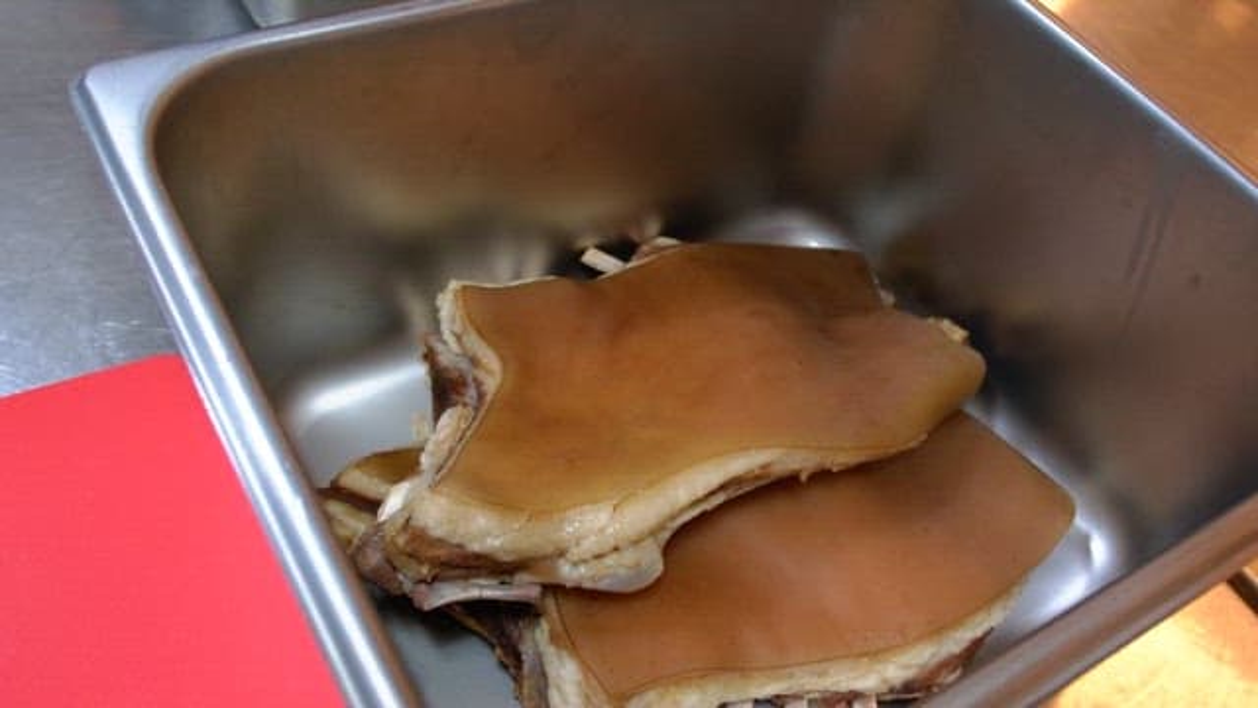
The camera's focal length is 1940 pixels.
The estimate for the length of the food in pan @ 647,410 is 210 mm.
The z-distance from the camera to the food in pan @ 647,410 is 645 mm.
